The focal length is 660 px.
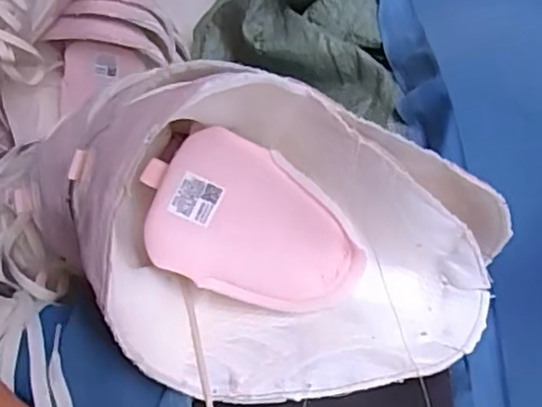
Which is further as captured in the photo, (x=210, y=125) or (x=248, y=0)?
(x=248, y=0)

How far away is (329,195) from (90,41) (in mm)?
423

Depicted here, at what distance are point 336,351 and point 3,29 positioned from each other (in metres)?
0.430

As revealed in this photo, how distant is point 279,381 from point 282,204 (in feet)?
0.319

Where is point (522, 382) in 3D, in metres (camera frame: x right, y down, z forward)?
(0.239, 0.170, 0.619)

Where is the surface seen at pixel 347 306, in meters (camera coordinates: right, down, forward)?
(0.043, 0.058, 0.371)

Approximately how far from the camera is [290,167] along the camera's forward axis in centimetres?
36.9

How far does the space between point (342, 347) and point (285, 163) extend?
0.349 feet

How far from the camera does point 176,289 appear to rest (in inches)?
14.95

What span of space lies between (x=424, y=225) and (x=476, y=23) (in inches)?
17.64

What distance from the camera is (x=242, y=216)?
37.7 centimetres

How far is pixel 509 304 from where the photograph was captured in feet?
2.094

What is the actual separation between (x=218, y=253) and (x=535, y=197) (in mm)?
386

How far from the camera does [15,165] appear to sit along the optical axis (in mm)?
533

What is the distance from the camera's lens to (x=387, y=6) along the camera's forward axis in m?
0.793

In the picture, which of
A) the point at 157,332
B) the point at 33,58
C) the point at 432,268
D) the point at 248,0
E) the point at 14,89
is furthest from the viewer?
the point at 248,0

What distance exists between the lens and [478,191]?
347mm

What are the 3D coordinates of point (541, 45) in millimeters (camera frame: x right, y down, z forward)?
(285, -167, 684)

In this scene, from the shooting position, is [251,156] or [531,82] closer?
[251,156]

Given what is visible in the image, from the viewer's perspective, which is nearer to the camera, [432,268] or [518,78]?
[432,268]

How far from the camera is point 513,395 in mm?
619

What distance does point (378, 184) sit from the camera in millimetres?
355

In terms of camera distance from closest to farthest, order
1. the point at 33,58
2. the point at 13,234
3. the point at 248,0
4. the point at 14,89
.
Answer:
the point at 13,234
the point at 33,58
the point at 14,89
the point at 248,0
